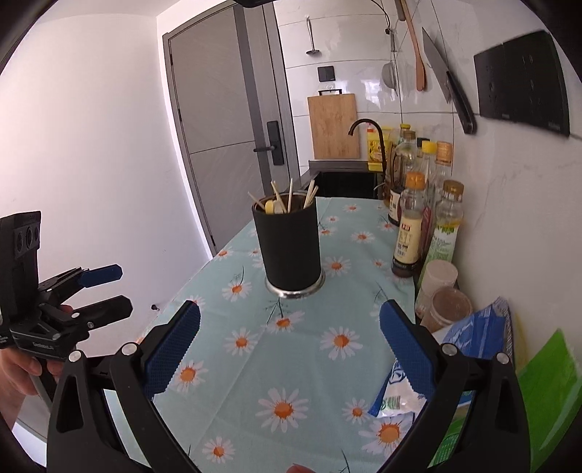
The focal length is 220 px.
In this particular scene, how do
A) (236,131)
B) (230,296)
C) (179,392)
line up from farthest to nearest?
(236,131) → (230,296) → (179,392)

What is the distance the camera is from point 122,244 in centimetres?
119.0

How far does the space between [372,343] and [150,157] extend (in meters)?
1.695

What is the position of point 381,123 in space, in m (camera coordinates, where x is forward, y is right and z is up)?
(0.984, 0.484, 0.621)

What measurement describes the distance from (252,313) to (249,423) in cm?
20.1

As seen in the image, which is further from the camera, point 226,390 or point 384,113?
point 384,113

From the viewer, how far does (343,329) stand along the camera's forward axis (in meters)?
0.324

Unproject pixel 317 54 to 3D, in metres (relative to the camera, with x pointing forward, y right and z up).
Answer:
(0.871, 0.152, 0.997)

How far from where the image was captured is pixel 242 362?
0.294 metres

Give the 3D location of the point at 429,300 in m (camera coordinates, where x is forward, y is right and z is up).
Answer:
(0.272, 0.205, -0.086)

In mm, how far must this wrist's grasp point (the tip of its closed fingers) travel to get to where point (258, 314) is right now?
270

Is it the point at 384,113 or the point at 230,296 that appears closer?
the point at 230,296

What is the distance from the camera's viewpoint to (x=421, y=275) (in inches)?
13.49

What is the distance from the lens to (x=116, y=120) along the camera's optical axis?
965 mm

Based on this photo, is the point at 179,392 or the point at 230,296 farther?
the point at 230,296

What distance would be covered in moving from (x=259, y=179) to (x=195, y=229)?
0.794m

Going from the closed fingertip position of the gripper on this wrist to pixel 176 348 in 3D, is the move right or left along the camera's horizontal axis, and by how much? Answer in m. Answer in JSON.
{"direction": "left", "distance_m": 0.050}

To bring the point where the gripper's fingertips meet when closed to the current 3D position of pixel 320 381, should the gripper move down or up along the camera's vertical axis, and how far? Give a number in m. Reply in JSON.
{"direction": "down", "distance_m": 0.149}

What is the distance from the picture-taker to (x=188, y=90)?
121.5cm

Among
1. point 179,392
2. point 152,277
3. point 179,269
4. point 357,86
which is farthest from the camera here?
point 179,269

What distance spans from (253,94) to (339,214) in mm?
1003

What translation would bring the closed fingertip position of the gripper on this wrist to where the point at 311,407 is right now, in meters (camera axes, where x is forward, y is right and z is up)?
(0.093, 0.028, -0.171)

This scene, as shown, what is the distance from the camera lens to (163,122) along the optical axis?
132.8 centimetres

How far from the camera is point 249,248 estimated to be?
57.1cm

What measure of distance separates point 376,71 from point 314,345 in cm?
122.0

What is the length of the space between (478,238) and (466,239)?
0.134ft

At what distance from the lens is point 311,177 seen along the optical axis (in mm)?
1093
